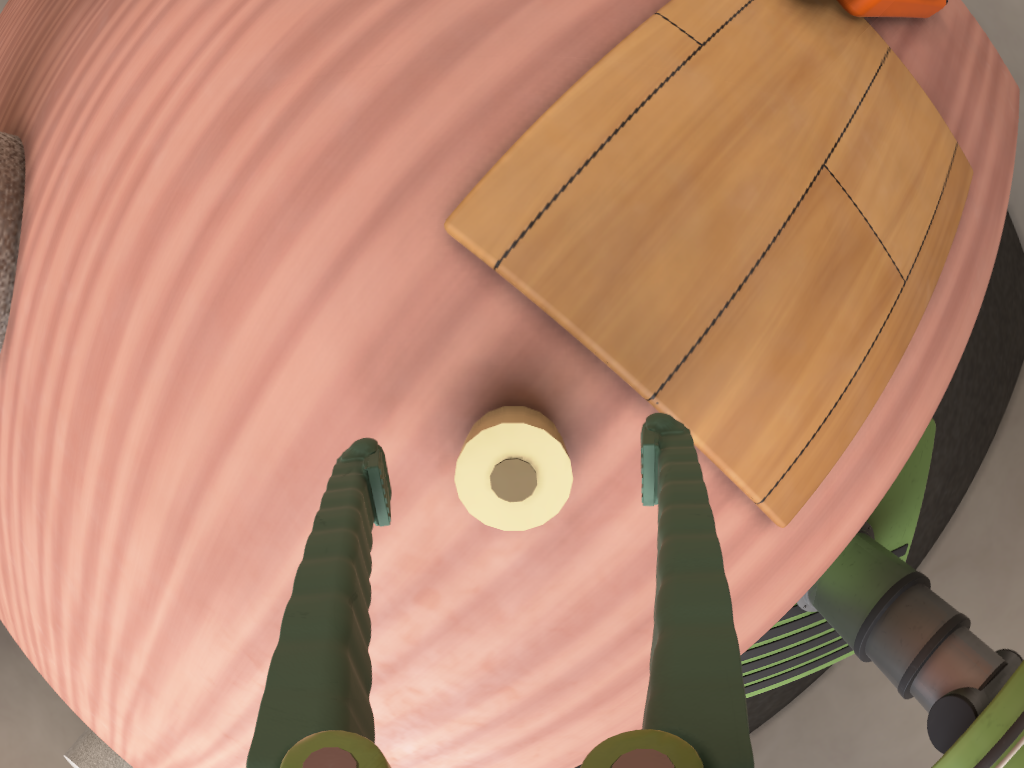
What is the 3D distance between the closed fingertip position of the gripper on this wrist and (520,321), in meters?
0.09

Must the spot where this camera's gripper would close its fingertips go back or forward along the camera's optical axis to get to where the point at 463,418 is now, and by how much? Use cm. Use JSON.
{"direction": "forward", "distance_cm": 5.3}

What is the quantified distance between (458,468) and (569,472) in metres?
0.07

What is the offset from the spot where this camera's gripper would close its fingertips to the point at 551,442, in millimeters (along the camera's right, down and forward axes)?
(22, -10, 8)

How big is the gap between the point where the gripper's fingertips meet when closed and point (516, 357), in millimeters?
76

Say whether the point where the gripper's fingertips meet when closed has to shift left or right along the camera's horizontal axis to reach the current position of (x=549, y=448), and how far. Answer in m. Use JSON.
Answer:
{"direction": "right", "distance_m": 0.021}

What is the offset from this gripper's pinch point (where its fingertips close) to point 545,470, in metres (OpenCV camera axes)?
(0.019, 0.007, 0.010)

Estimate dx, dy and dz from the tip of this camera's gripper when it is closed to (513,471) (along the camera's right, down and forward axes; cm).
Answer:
(0.0, 0.8, 0.9)

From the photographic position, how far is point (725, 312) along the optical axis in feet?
0.82

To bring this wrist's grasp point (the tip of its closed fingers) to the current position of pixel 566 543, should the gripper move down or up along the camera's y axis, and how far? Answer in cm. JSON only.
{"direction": "down", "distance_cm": 7.7}

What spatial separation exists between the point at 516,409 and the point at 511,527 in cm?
7.5

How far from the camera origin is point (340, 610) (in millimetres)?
87

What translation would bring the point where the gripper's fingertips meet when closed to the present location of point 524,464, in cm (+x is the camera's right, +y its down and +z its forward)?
(0.6, 0.3, 0.8)

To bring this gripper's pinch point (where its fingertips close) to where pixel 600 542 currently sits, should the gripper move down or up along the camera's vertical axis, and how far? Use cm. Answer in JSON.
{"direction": "down", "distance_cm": 7.7}

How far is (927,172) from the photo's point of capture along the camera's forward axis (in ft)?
0.73

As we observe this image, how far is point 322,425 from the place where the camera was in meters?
0.28

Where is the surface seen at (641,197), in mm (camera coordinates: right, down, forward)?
(82, -119, 240)

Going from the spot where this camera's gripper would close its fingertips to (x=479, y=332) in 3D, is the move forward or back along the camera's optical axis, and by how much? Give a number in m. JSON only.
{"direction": "forward", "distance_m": 0.044}

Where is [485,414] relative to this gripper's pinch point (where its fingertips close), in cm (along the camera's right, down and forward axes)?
(-1.8, -2.3, 5.0)
